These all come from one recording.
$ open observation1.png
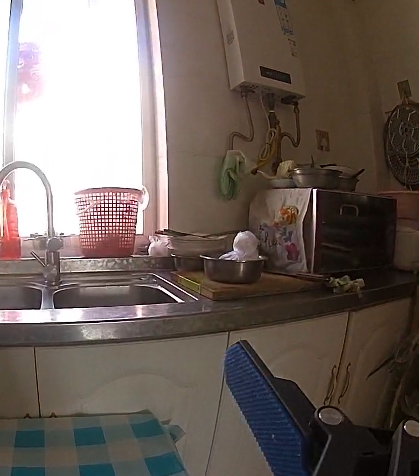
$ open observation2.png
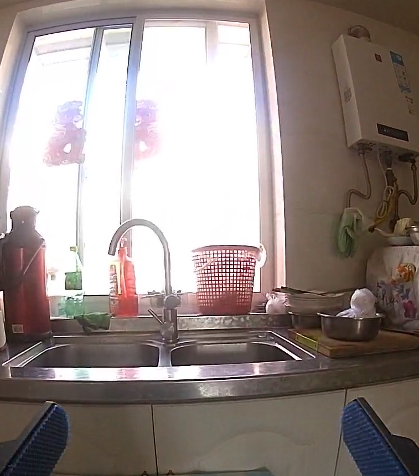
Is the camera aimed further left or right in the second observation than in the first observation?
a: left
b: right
a
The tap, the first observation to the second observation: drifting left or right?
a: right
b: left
a
